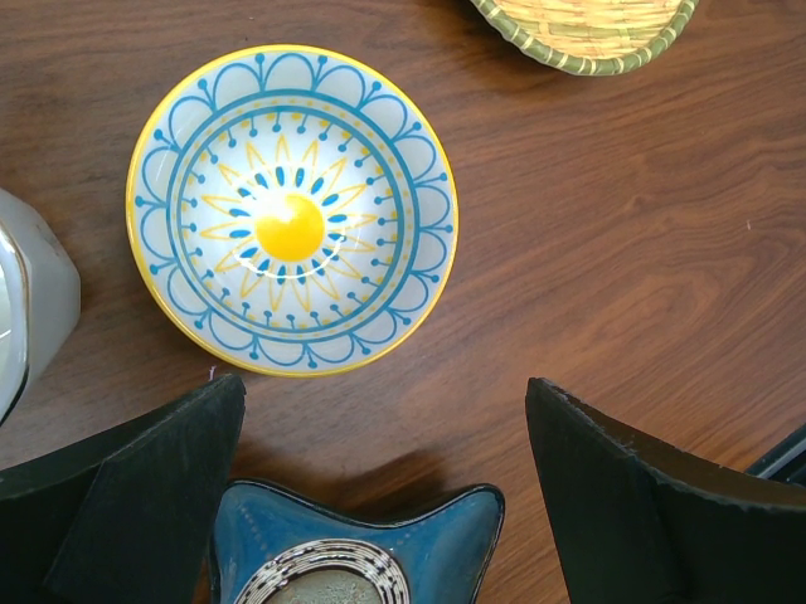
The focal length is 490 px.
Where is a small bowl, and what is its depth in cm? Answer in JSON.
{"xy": [292, 214], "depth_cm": 22.1}
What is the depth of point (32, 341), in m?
0.100
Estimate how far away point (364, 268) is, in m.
0.228
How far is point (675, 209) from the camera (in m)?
0.351
